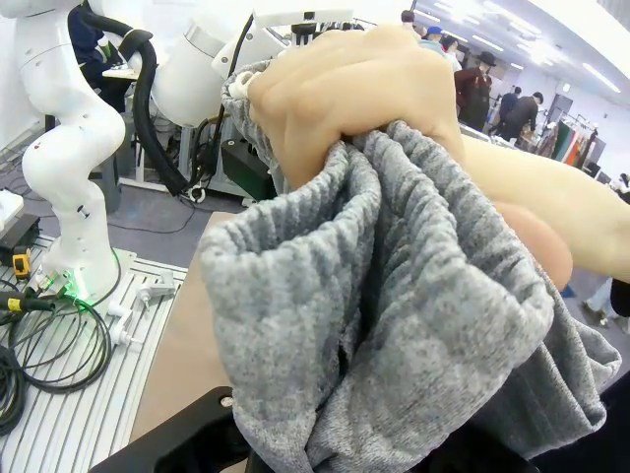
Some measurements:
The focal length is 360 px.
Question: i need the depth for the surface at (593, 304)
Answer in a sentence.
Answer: It's 2570 mm away.

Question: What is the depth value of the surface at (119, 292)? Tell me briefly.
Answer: About 730 mm.

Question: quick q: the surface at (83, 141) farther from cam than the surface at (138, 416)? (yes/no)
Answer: yes

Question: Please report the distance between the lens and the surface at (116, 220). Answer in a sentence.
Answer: Its depth is about 2018 mm.

